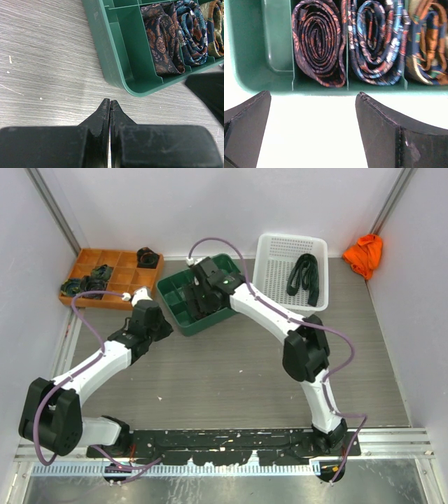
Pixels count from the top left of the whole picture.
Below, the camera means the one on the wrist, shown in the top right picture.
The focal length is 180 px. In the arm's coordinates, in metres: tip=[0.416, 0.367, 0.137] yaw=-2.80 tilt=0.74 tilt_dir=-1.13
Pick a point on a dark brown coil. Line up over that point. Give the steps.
Dark brown coil: at (319, 37)
Where the gripper would land: (316, 83)
Gap right in the image ~ 0.003 m
Gap up in the image ~ 0.050 m
Image right, in the arm's axes = (cos(yaw), sin(yaw)) = (cos(-2.80), sin(-2.80)) = (-0.942, -0.335)
Image up, in the arm's axes = (-sin(yaw), cos(yaw)) = (0.335, -0.942)
Move = gap right * image right + gap up * image up = 0.003 * (-0.942, -0.335) + 0.050 * (0.335, -0.942) = (0.014, -0.048) m
Target = tip + move = (0.416, 0.367) + (0.014, -0.048) = (0.430, 0.319) m
Distance to move = sqrt(0.014**2 + (-0.048)**2) = 0.050 m
Already lined up (within 0.02 m)? 0.050 >= 0.02, so no
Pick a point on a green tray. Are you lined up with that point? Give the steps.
Green tray: at (265, 75)
Where the gripper would land: (316, 83)
Gap right in the image ~ -0.074 m
Gap up in the image ~ 0.001 m
Image right, in the arm's axes = (cos(yaw), sin(yaw)) = (cos(-2.80), sin(-2.80)) = (-0.942, -0.335)
Image up, in the arm's axes = (-sin(yaw), cos(yaw)) = (0.335, -0.942)
Move = gap right * image right + gap up * image up = -0.074 * (-0.942, -0.335) + 0.001 * (0.335, -0.942) = (0.070, 0.024) m
Target = tip + move = (0.416, 0.367) + (0.070, 0.024) = (0.486, 0.391) m
Distance to move = sqrt(0.070**2 + 0.024**2) = 0.074 m
Lined up (within 0.02 m)? 0.074 >= 0.02, so no
